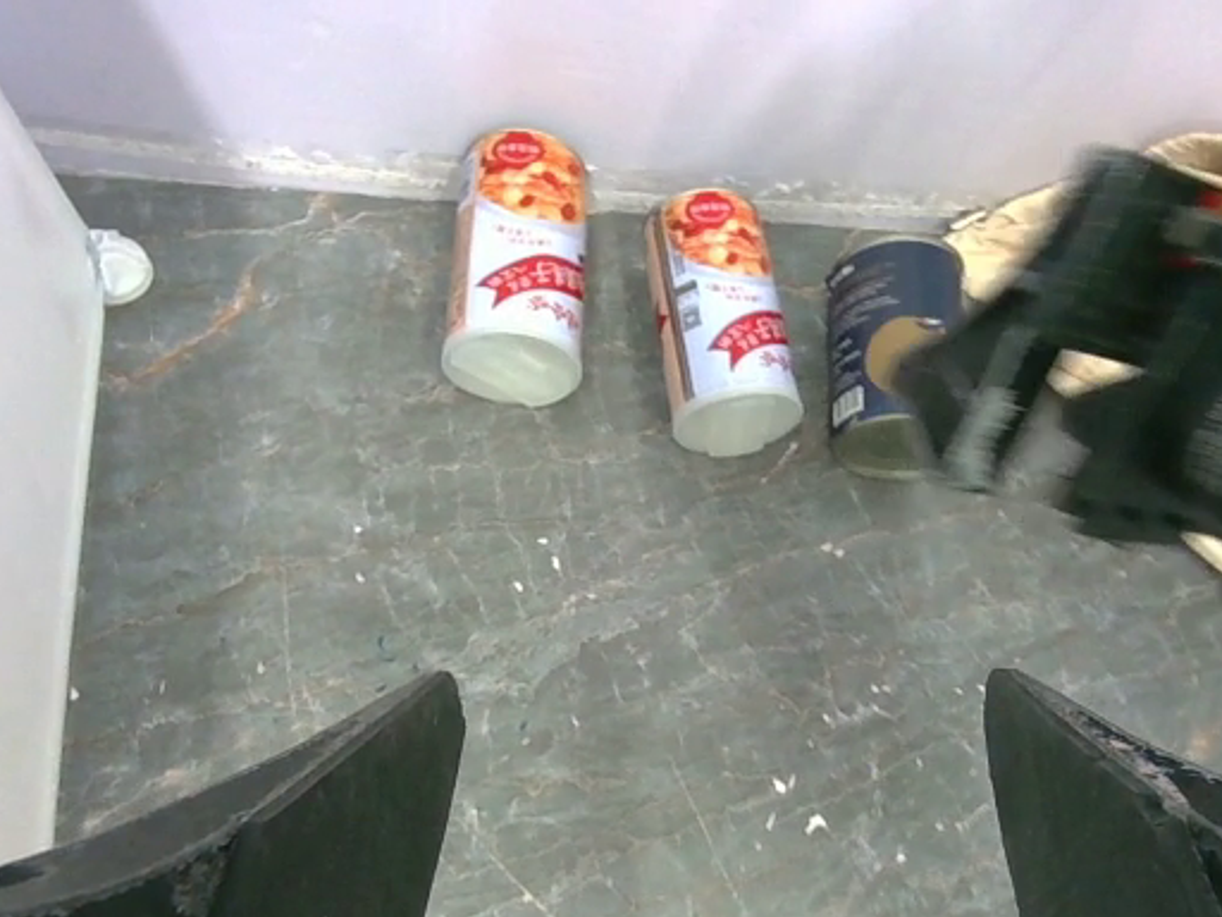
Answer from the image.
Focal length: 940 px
1. Of the tall can located at <519, 237> or the dark can located at <896, 287>, which would a right-moving sweep hit last?
The dark can.
2. To fix the centring error on the cloth located at <991, 239>, should the camera be rotated right or left?
Right.
3. If I want a cropped picture showing the tall can located at <519, 237> without the dark can located at <896, 287>, should I cut from the left or right side?
Right.
4. Taking x to grow rightward, would the offset dx = x_object - x_centre for the cloth located at <991, 239> be positive or negative?
Positive.
